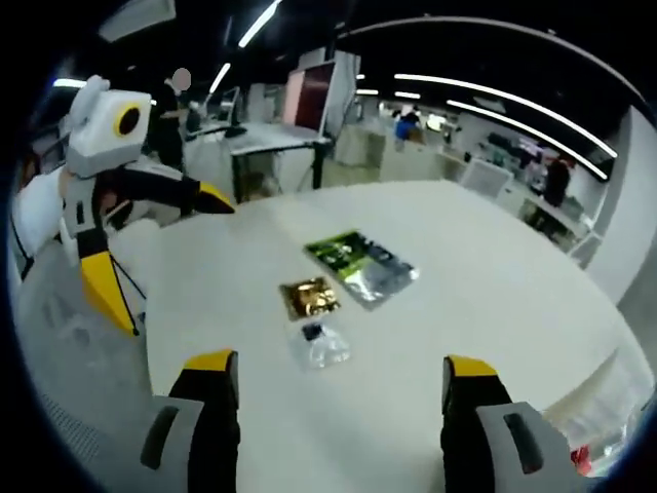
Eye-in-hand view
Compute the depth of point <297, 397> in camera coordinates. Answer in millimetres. Estimated at 171 millimeters.
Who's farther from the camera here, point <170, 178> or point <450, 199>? Point <450, 199> is further.
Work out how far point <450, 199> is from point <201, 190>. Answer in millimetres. About 741 millimeters, straight-line.
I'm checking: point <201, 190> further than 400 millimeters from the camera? no
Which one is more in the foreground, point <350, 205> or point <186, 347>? That's point <186, 347>.
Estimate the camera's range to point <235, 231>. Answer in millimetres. Around 376 millimeters.
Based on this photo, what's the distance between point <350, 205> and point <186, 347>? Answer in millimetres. Around 448 millimeters.
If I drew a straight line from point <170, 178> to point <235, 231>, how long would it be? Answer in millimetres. Close to 230 millimeters.
